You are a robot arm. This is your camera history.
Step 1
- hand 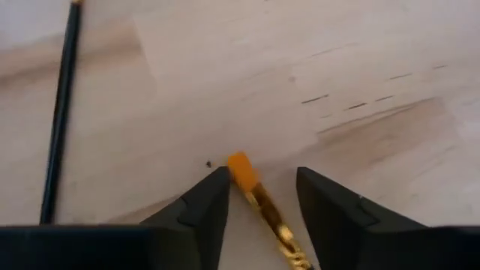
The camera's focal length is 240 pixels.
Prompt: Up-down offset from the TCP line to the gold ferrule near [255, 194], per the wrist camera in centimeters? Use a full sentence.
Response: On the wrist cam picture, the gold ferrule near [255, 194] is away from where the fingers aim, vertically, by 0.4 centimetres down.

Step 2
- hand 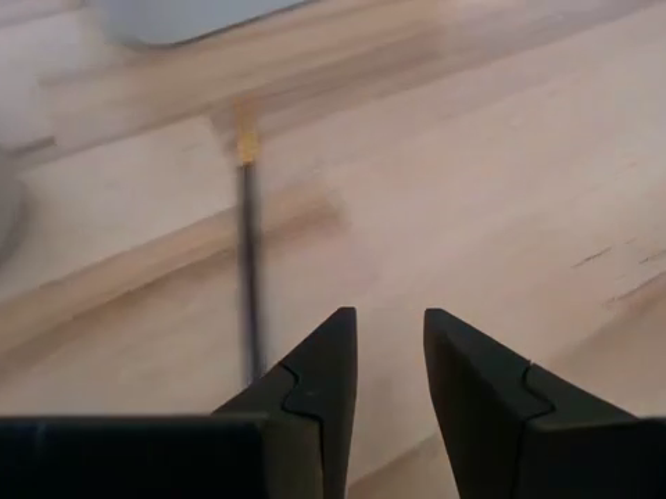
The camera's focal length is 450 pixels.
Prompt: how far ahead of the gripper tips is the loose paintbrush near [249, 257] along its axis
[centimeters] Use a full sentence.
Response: Looking down the gripper's axis, the fingertips are behind the loose paintbrush near [249, 257] by 4.2 centimetres.

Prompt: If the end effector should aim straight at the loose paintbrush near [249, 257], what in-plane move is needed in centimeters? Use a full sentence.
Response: In the plane normal to the approach direction, the tool must move to align with the loose paintbrush near [249, 257] by 4.4 centimetres to the left and 0.4 centimetres up.

